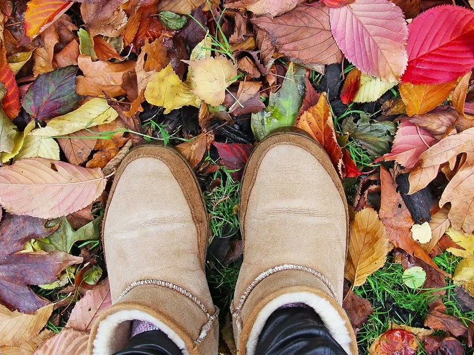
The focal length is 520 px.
Q1. Tell me the distance from the viewpoint to the tan suede boot seen at [292, 238].
(A) 494 mm
(B) 120 mm
(C) 59 mm
(D) 244 mm
A1. A

Q2. Before I do anything, I need to know how wide the tan suede boot seen at [292, 238] is.
(A) 198 mm
(B) 99 mm
A2. B

